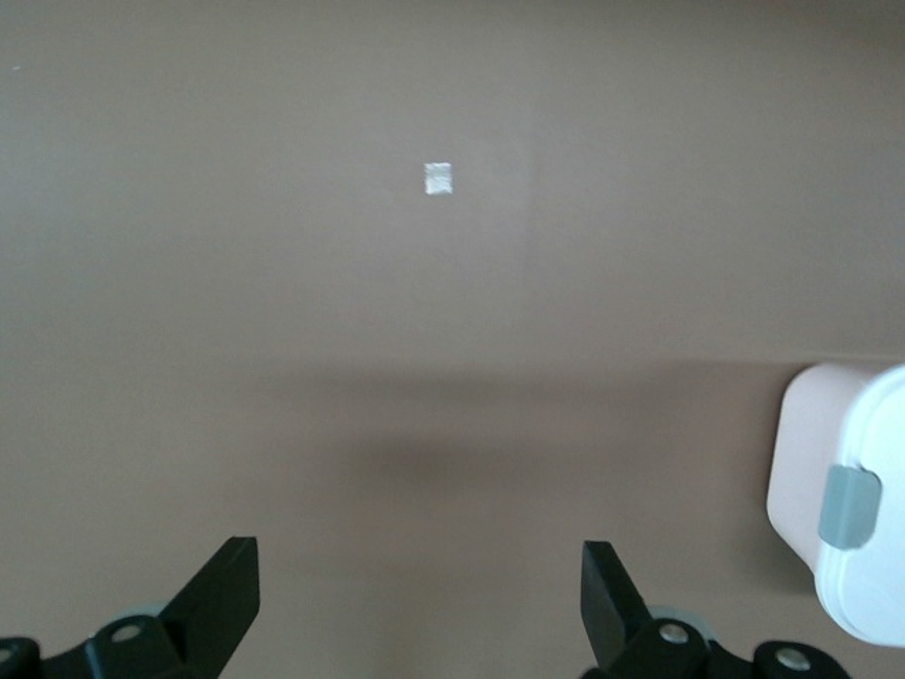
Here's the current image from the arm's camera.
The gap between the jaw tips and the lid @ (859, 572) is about 17.7in.
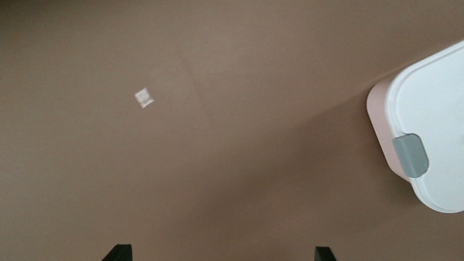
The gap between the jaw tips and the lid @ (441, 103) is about 16.6in.
